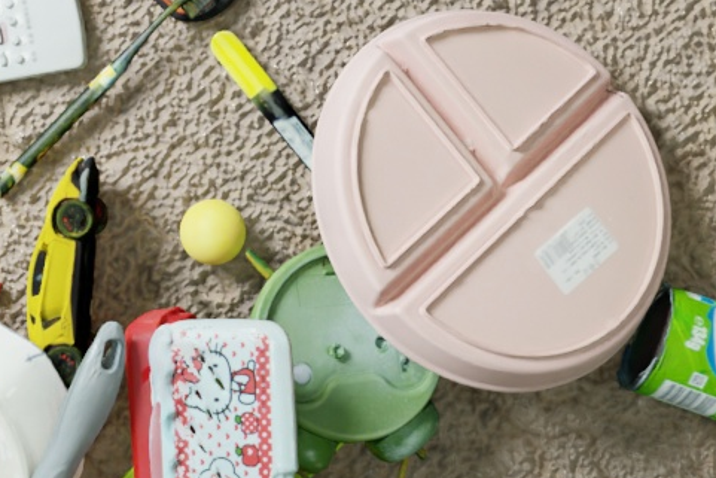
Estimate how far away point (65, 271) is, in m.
0.804
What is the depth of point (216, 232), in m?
0.813
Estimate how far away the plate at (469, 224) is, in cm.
78.0
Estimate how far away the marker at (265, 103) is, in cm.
84.1
